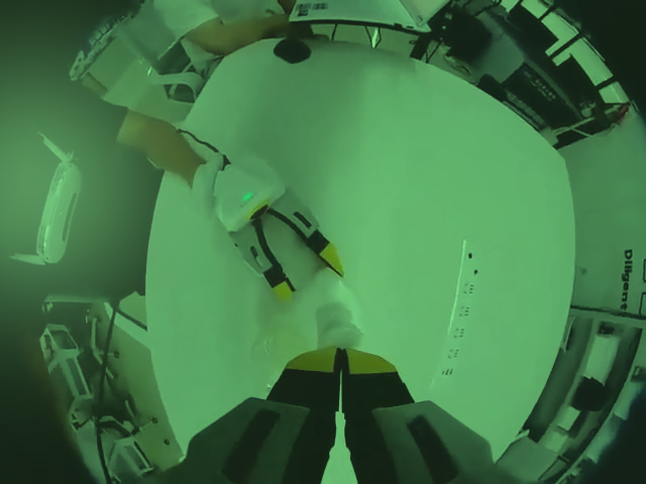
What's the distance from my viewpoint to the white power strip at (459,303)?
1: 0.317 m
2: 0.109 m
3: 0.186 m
1
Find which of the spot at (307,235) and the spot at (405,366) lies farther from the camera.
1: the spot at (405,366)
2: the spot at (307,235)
1
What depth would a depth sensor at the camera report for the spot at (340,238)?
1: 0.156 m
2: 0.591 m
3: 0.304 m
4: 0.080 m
3
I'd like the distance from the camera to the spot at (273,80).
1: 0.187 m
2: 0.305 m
2
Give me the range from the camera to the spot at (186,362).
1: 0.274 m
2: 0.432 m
1
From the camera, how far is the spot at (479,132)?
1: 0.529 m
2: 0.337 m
2
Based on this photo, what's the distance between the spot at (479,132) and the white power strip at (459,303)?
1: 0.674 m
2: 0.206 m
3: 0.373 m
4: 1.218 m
3
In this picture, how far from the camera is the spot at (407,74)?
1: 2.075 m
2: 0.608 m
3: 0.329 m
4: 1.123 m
3
